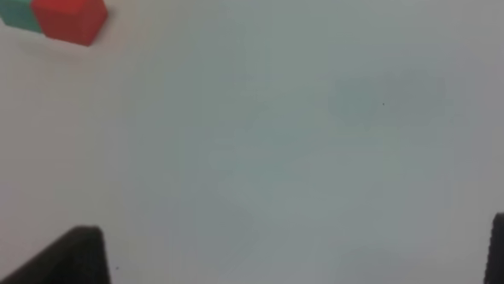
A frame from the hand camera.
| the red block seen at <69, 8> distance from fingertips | 362 mm |
